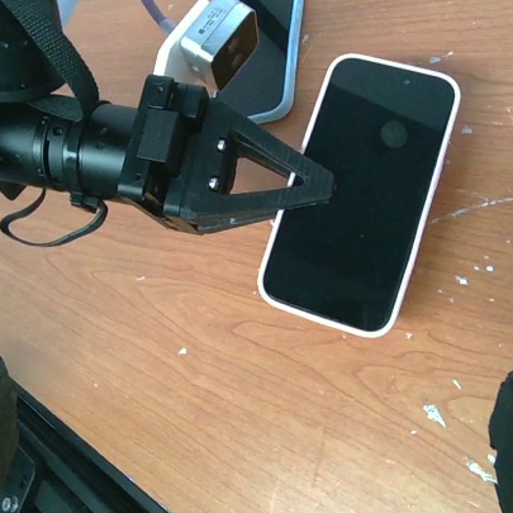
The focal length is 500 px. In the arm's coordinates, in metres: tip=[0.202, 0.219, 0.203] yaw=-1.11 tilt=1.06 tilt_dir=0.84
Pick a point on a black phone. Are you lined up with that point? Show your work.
Black phone: at (259, 91)
Where the gripper would land if lowered vertically: (481, 429)
Offset right in the picture ≈ -0.116 m
Offset up in the picture ≈ 0.250 m
Picture right, in the arm's axes = (cos(yaw), sin(yaw)) = (cos(-1.11), sin(-1.11)) = (0.445, -0.896)
Picture up, in the arm's axes = (-sin(yaw), cos(yaw)) = (0.896, 0.445)
Move = offset right × picture right + offset up × picture up = -0.116 × (0.445, -0.896) + 0.250 × (0.896, 0.445) = (0.172, 0.215) m
Goal = tip + move = (0.202, 0.219) + (0.172, 0.215) = (0.374, 0.434) m
Distance to move = √(0.172² + 0.215²) = 0.275 m
Lined up (within 0.02 m)? 0.275 ≥ 0.02, so no
